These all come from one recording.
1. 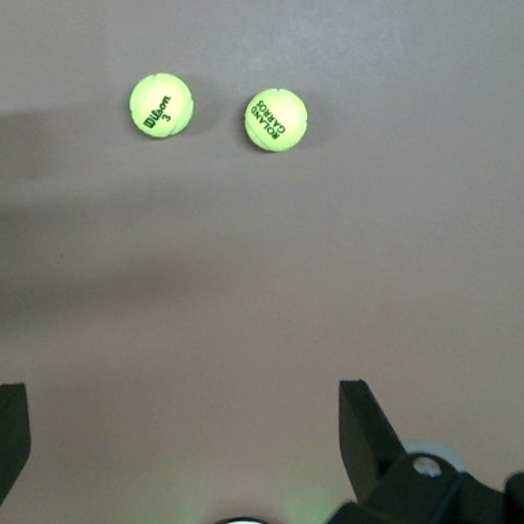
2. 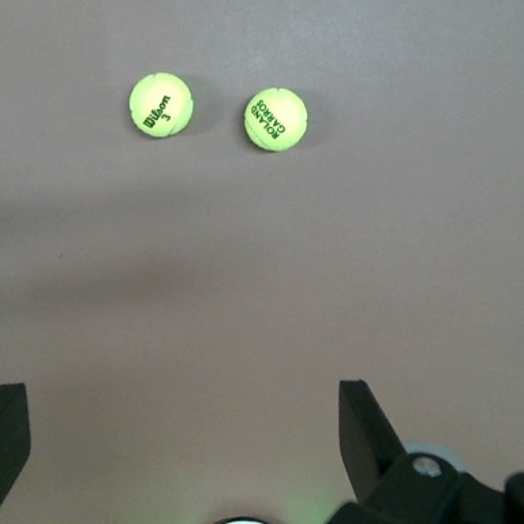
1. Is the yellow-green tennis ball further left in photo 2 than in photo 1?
Yes.
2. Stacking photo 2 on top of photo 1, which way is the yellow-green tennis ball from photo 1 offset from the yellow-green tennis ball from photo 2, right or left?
Right.
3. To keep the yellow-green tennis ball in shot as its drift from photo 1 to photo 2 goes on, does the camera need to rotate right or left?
Left.
